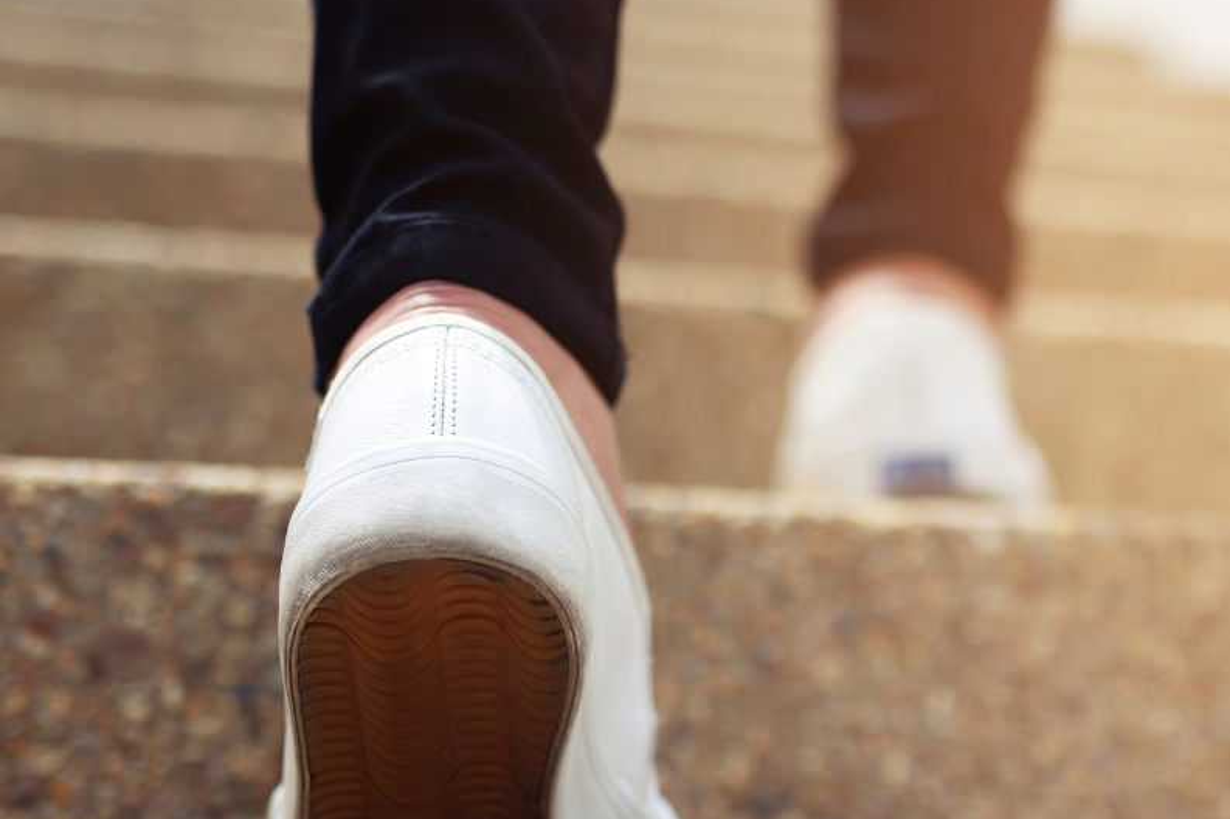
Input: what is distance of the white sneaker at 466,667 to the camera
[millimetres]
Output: around 508 mm
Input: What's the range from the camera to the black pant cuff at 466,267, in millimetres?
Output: around 549 mm
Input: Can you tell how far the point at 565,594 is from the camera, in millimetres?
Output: around 500 mm
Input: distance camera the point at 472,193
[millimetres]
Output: around 559 mm
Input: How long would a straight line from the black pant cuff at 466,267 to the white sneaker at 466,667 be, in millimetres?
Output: around 107 mm
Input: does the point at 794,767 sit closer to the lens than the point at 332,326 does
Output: nope
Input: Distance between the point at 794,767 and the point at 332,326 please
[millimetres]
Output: around 272 mm
